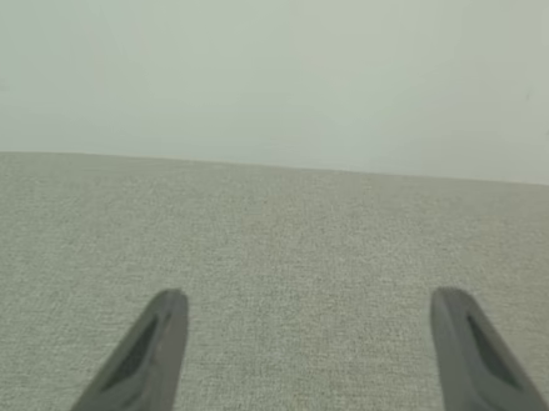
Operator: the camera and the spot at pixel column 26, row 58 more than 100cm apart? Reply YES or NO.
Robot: NO
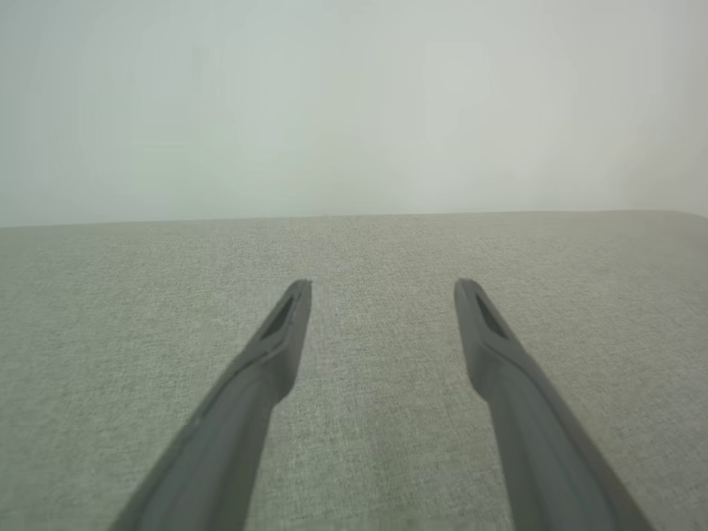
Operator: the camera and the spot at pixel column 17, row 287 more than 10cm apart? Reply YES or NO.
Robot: YES
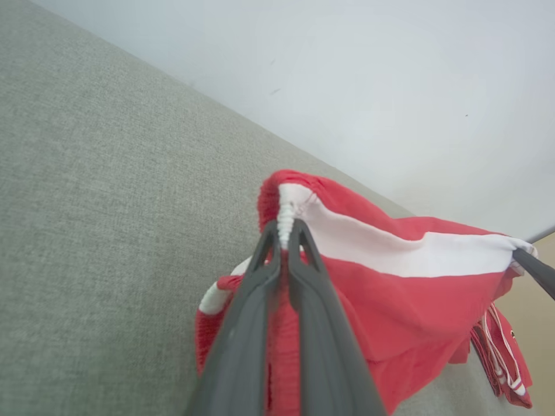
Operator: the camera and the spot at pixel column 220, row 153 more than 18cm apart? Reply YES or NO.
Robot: YES
